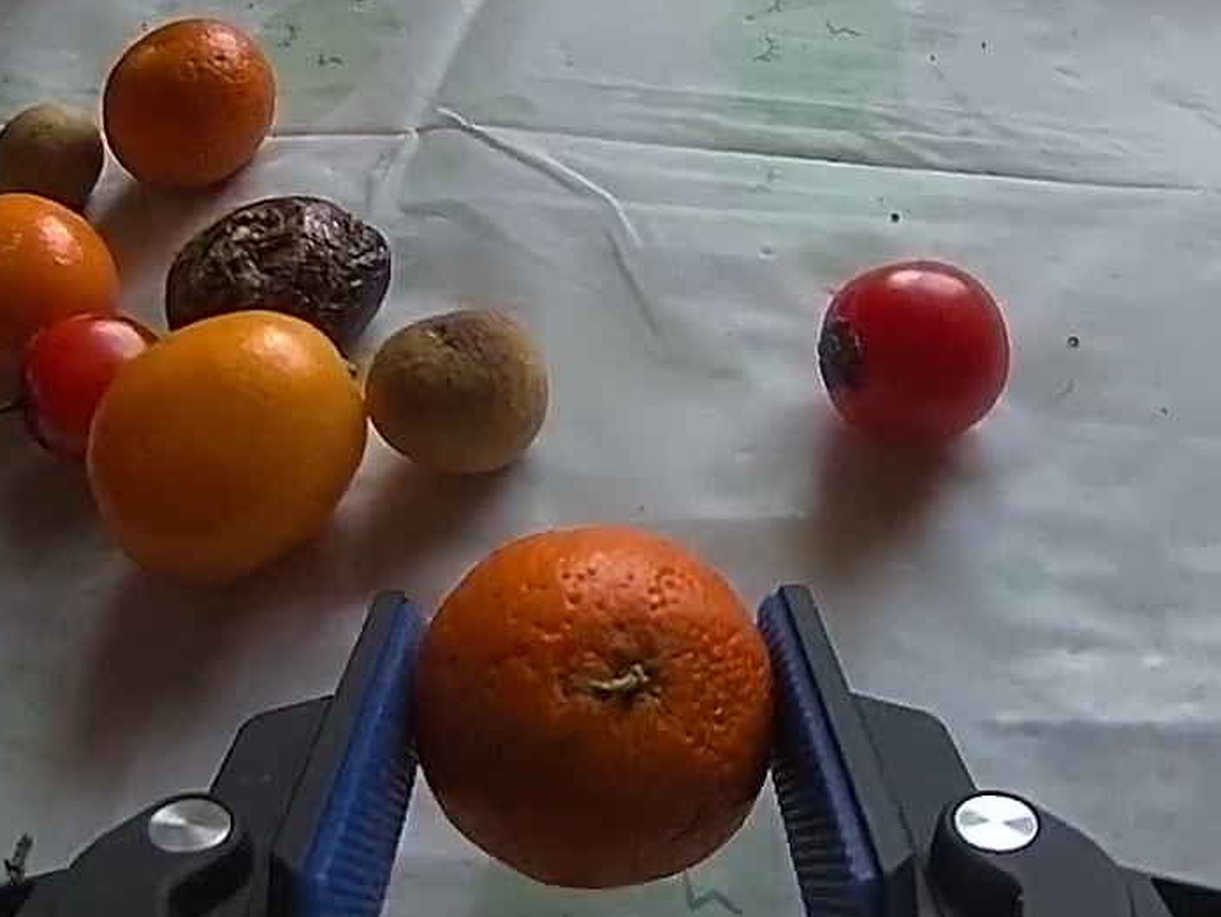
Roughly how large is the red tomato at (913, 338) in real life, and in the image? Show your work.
True size: about 2.7 cm
Edges: (913, 261), (913, 442)
Size in pixels = 442 - 261 = 181 px
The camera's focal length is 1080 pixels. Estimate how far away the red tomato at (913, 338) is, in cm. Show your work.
Distance = focal length * true size / size in pixels = 1080 * 2.7 / 181 = 16.1 cm
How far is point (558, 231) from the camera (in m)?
0.20
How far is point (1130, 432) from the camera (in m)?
0.16
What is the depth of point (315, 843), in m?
0.07
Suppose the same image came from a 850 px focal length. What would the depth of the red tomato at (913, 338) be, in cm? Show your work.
Distance = focal length * true size / size in pixels = 850 * 2.7 / 181 = 12.7 cm
